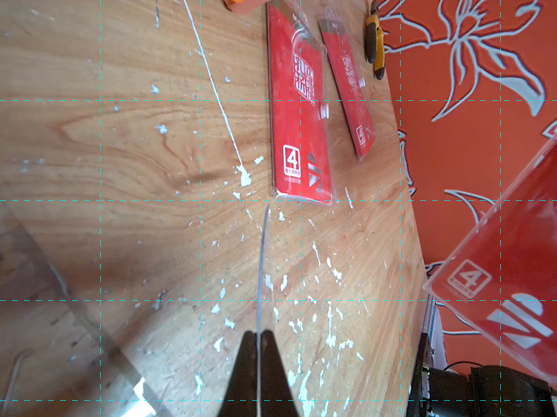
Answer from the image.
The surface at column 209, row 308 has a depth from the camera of thirteen centimetres.
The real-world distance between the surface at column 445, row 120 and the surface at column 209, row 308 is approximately sixty-eight centimetres.
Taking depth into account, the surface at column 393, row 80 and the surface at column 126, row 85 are sixty-nine centimetres apart.
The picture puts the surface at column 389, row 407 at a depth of thirty-two centimetres.
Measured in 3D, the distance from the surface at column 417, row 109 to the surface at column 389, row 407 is fifty-nine centimetres.
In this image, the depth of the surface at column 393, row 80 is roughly sixty-four centimetres.
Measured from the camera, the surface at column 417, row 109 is sixty-three centimetres away.
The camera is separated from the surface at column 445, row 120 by sixty centimetres.
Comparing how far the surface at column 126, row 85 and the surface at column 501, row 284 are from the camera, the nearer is the surface at column 126, row 85.
